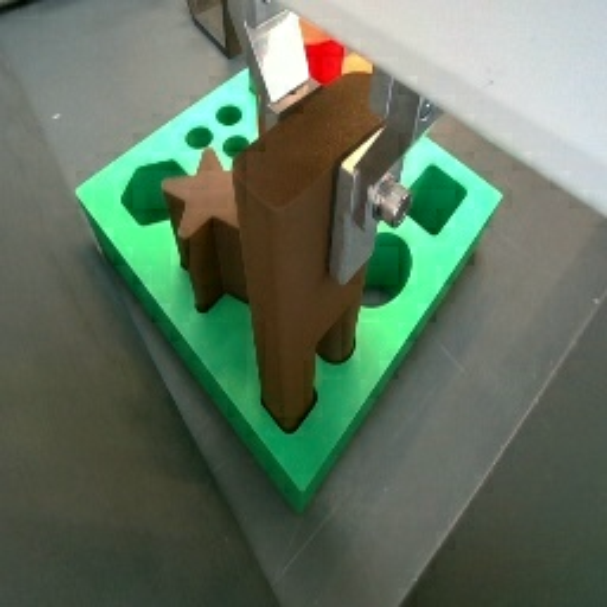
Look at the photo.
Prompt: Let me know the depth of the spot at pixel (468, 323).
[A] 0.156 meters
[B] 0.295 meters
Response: B

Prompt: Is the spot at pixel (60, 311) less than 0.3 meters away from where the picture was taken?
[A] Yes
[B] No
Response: A

